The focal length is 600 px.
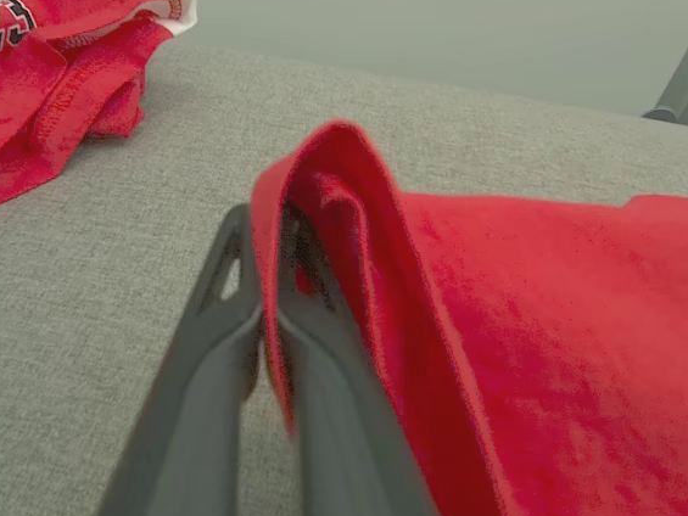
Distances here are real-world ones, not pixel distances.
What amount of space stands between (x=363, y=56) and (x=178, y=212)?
0.465 meters

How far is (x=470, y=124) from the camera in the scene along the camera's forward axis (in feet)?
1.027

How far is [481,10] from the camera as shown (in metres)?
0.596

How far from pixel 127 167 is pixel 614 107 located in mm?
577

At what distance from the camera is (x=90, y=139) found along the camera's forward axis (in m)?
0.249

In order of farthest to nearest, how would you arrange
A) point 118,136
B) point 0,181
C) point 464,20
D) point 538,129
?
point 464,20, point 538,129, point 118,136, point 0,181

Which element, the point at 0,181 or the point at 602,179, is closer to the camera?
the point at 0,181

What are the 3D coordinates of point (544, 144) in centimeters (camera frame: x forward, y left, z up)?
(31.0, -9.8, 5.7)

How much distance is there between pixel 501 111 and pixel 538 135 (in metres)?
0.029

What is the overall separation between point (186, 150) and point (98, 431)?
0.438 ft

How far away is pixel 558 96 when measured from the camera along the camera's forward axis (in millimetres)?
655

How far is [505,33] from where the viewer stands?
24.07 inches

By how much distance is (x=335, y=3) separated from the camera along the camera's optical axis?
595mm

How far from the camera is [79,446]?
156 mm

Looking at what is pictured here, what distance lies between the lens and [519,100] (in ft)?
1.150

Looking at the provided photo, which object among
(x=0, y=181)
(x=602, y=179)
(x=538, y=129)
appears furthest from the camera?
(x=538, y=129)

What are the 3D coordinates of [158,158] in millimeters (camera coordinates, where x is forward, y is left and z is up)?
(246, 80, 43)

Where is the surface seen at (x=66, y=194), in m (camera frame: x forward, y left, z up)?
(0.221, 0.110, 0.025)

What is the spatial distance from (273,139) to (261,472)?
6.16 inches

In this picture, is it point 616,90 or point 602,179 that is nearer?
point 602,179

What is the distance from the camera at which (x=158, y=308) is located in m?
0.192

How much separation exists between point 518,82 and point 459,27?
0.290 feet
